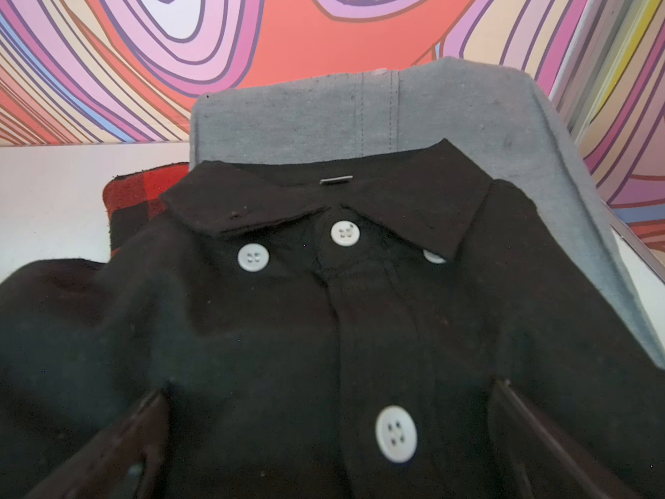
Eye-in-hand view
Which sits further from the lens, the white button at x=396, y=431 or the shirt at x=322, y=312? The shirt.
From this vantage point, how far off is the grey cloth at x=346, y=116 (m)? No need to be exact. 0.23 m.
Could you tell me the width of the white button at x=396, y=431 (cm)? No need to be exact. 1 cm.
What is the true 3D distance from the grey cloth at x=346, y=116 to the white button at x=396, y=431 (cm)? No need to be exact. 18 cm.
